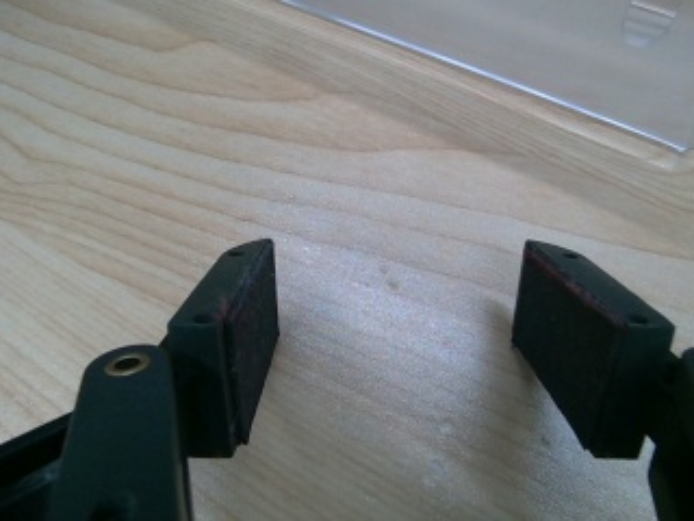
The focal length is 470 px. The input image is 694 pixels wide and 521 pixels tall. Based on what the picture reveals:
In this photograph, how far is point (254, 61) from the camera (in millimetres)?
153

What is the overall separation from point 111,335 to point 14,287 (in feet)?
0.096

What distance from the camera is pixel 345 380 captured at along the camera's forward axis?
0.103m

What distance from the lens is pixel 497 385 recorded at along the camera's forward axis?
0.102 metres

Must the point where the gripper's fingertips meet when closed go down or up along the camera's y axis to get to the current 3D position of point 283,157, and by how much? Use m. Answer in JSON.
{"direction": "up", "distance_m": 0.036}

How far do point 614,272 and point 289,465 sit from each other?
9.0cm

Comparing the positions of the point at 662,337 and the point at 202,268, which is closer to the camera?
the point at 662,337

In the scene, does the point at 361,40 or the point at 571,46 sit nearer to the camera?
the point at 571,46

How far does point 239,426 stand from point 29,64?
0.148 metres

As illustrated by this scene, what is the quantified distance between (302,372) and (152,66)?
113 millimetres

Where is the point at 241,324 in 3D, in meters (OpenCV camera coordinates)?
(-0.016, 0.010, 0.071)

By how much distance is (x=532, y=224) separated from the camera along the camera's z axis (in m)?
0.122

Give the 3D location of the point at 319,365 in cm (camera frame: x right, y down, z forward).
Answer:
(-0.6, 2.3, 10.5)

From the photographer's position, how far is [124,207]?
0.127 meters

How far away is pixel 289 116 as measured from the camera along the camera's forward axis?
0.465ft

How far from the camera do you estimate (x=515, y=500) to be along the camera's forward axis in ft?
0.299

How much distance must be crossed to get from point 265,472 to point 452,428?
3.9 centimetres

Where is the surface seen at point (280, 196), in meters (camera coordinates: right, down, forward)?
(-0.018, -0.017, 0.128)

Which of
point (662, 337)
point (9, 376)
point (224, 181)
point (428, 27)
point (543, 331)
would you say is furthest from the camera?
point (428, 27)

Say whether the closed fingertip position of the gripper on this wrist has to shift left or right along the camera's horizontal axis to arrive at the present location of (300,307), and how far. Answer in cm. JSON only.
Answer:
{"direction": "left", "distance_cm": 2.3}

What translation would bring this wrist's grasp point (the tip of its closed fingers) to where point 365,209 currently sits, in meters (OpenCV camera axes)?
(-0.007, -0.020, 0.013)

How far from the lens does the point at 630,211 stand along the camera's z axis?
0.407 ft

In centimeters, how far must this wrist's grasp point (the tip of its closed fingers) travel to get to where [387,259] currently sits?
0.9

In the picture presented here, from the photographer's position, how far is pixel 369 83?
0.485 ft

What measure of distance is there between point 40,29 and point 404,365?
165 mm

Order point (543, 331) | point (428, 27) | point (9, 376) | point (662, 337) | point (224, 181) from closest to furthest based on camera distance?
point (662, 337), point (543, 331), point (9, 376), point (224, 181), point (428, 27)
